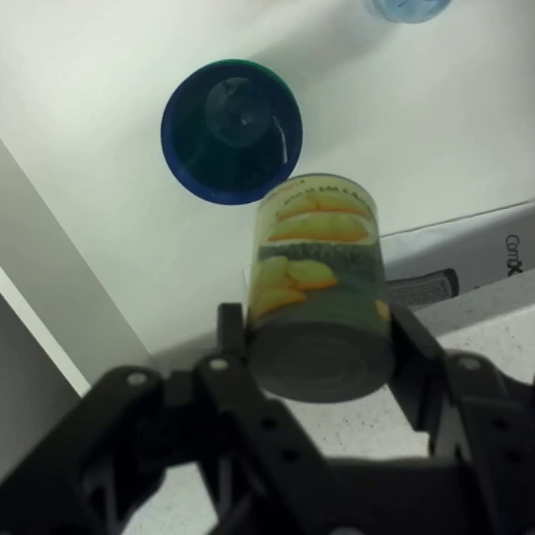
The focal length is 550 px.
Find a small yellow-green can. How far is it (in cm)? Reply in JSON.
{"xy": [319, 310], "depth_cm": 14.4}
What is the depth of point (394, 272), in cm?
41.0
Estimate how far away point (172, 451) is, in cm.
11.9
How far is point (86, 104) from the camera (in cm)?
40.1
